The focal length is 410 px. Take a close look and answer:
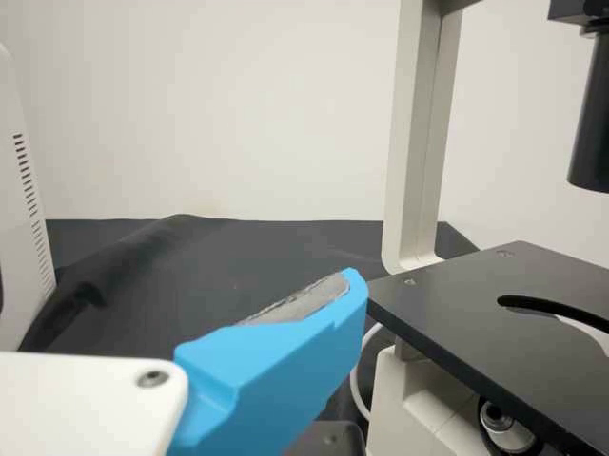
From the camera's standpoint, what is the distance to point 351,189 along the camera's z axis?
111.5 cm

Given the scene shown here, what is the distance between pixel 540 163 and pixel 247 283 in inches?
30.21

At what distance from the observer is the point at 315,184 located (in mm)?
1114

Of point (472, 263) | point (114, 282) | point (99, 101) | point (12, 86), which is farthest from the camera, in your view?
point (99, 101)

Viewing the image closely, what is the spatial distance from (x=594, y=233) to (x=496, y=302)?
3.182 ft

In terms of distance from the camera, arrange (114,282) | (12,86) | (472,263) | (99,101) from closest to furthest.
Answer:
(472,263), (12,86), (114,282), (99,101)

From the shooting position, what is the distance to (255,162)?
110.1 cm

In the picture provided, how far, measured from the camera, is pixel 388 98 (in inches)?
40.69

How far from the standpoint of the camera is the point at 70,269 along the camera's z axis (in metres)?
0.844

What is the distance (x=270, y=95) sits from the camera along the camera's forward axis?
3.420ft

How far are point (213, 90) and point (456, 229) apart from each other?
2.383 ft

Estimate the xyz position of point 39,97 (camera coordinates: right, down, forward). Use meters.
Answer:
(-0.689, -0.337, 1.087)

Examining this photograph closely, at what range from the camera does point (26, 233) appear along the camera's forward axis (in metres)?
0.606

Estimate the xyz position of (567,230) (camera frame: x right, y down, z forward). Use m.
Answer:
(0.674, 0.008, 1.076)

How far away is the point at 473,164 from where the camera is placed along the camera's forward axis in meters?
1.044

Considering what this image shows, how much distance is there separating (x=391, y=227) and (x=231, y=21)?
851mm

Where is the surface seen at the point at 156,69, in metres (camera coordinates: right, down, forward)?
(-0.371, -0.394, 1.044)

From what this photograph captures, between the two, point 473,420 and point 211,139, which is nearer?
point 473,420

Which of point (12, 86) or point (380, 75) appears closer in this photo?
point (12, 86)

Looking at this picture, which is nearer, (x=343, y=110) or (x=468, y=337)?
(x=468, y=337)

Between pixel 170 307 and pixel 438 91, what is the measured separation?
23.44 inches

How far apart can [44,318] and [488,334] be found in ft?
2.182

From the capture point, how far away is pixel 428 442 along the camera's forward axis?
319mm
